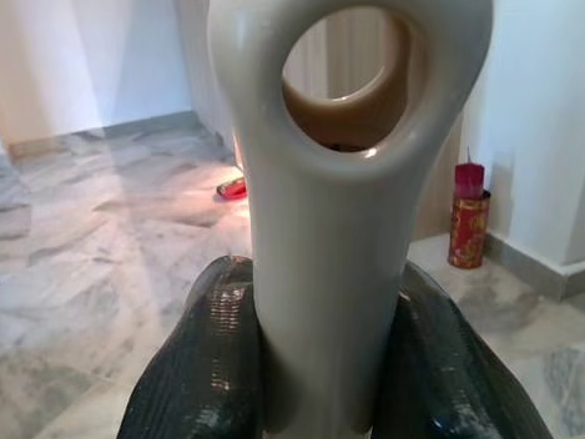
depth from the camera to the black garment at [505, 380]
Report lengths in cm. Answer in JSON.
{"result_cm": null}
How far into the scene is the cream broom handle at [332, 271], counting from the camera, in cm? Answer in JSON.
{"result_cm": 6.1}
